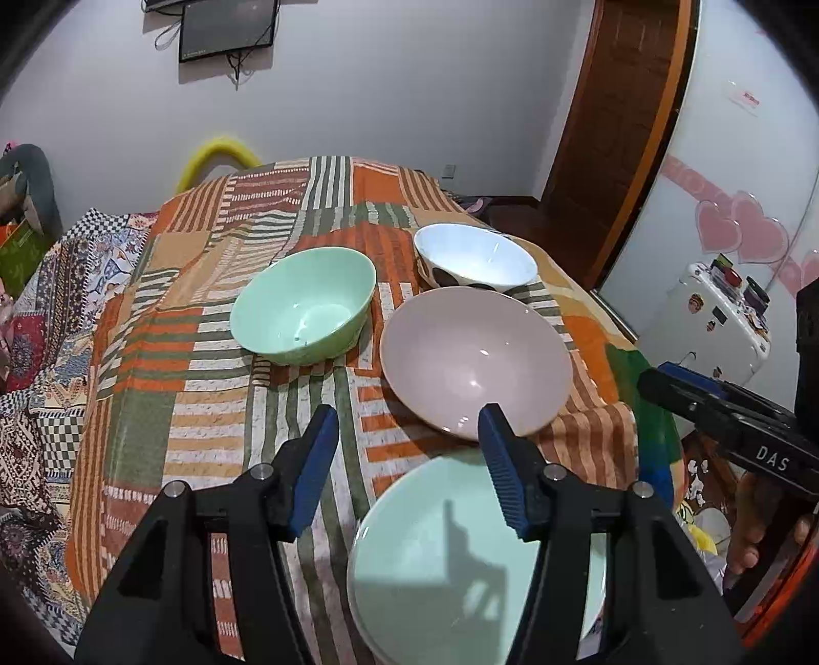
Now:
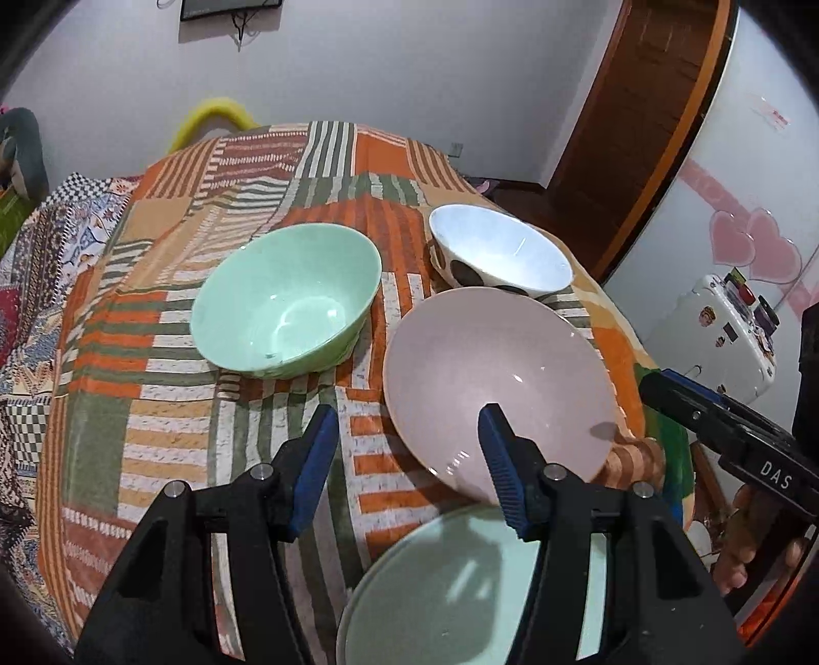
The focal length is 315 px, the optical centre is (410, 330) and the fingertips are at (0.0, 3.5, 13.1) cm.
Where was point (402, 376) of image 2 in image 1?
[397, 357]
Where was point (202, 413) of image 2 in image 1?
[239, 397]
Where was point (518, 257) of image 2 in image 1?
[493, 262]
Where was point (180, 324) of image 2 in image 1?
[216, 332]
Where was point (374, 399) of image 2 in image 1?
[376, 375]
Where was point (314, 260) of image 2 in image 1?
[322, 276]
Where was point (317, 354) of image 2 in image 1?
[330, 339]
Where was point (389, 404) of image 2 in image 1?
[388, 378]
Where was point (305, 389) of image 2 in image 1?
[323, 371]
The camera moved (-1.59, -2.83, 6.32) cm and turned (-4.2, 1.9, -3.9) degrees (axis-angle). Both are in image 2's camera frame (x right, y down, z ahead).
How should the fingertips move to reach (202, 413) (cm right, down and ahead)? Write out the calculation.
Same point in image 1: (239, 397)
Lens distortion: too large to triangulate
Depth by eye ≈ 18.4 cm
Right of the camera ≈ -14.9 cm
Down from the camera ≈ 6.0 cm
From the fingertips = (right, down, depth) - fingertips = (-14.9, 6.0, 18.4) - (0.0, 3.5, 13.1) = (-14.9, 2.5, 5.3) cm
Would the fingertips close on that exact spot? no
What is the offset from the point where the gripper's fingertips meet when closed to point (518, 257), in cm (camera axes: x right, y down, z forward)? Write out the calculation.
Same point in image 1: (493, 262)
Lens distortion: too large to triangulate
Depth by eye ≈ 32.2 cm
Right of the camera ≈ 11.8 cm
Down from the camera ≈ -8.0 cm
From the fingertips = (right, down, depth) - fingertips = (11.8, -8.0, 32.2) - (0.0, 3.5, 13.1) = (11.8, -11.5, 19.1) cm
Would the fingertips close on that exact spot? no
